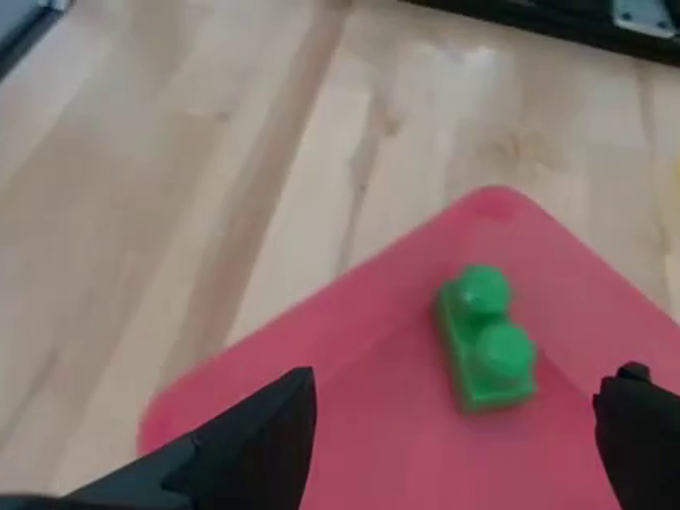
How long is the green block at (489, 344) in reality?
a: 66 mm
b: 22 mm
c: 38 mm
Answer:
a
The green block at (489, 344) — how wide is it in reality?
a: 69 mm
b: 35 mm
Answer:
b
